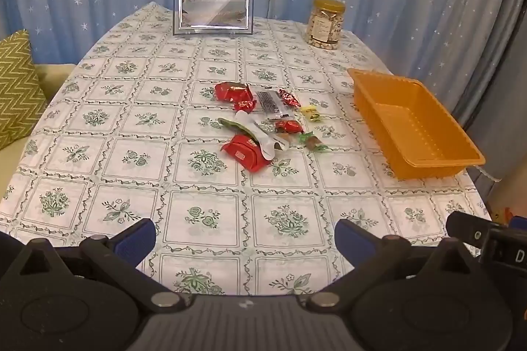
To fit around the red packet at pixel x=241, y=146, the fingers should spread 0.037 metres.
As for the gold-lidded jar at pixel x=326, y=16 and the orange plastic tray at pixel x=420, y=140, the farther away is the gold-lidded jar.
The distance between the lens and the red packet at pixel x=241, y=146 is 0.377 metres.
